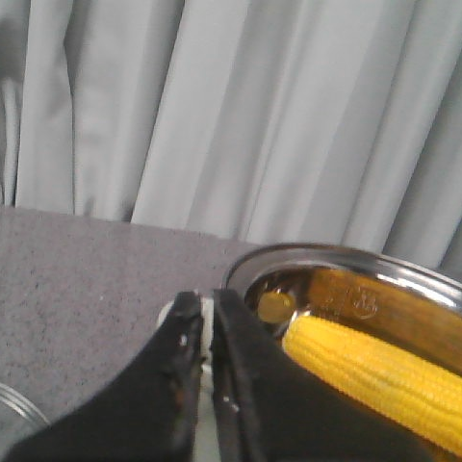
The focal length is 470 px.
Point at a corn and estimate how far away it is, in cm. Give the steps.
Location: (444, 408)
Edge pixels: (382, 413), (412, 354)
Apparent size = sqrt((412 - 382)^2 + (413 - 354)^2) = 66 px
Actual size: about 4.7 cm
Distance from the camera = focal length * actual size / apparent size = 470 * 4.7 / 66 = 33.5 cm
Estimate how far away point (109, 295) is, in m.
0.518
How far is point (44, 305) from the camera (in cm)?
47.8
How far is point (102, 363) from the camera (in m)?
0.419
